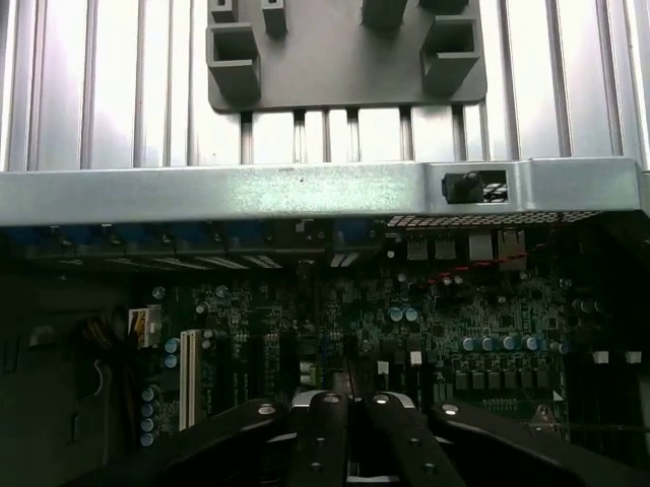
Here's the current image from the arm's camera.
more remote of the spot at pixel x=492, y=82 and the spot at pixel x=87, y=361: The spot at pixel x=492, y=82.
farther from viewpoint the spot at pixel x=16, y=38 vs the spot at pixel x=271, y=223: The spot at pixel x=16, y=38.
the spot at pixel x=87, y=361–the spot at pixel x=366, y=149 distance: 0.222 m.
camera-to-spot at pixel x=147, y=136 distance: 0.295 m.
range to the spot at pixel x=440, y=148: 0.294 m.
